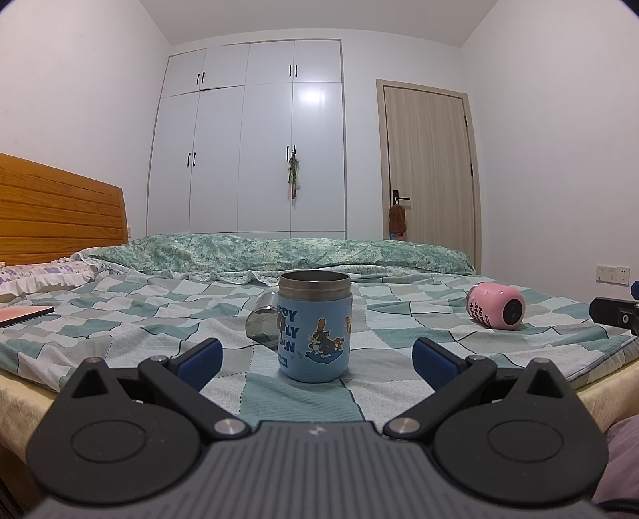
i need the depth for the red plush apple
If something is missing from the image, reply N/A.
N/A
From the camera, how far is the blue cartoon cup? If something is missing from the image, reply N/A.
0.28 meters.
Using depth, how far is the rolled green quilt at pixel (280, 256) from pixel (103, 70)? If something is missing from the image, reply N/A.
1.85 meters.
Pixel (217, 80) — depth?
2.17 meters.
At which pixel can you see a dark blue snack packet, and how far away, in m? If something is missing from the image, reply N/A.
N/A
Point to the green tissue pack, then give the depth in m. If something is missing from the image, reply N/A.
N/A
